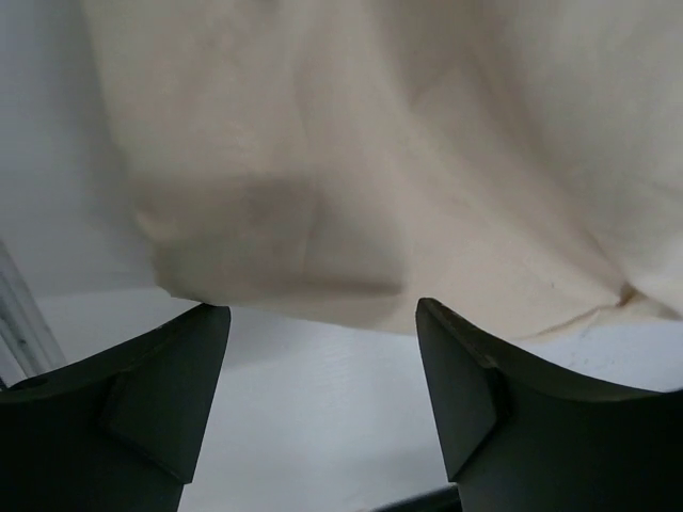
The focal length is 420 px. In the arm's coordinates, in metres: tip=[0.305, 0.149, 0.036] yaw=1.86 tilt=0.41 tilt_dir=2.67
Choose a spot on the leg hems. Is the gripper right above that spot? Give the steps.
Leg hems: at (278, 288)
Spot straight below the gripper: (307, 278)
Error right in the picture ≈ -0.012 m
Error up in the picture ≈ -0.003 m
Picture right, in the arm's axes = (cos(yaw), sin(yaw)) = (cos(1.86), sin(1.86)) = (-0.285, 0.958)
Picture up, in the arm's axes = (-sin(yaw), cos(yaw)) = (-0.958, -0.285)
Move = error right * picture right + error up * picture up = -0.012 * (-0.285, 0.958) + (-0.003) * (-0.958, -0.285) = (0.006, -0.011) m
Target = tip + move = (0.305, 0.149) + (0.006, -0.011) = (0.311, 0.138) m
Length of the move = sqrt(0.006^2 + (-0.011)^2) = 0.013 m
Lined up (within 0.02 m)? 0.013 < 0.02, so yes
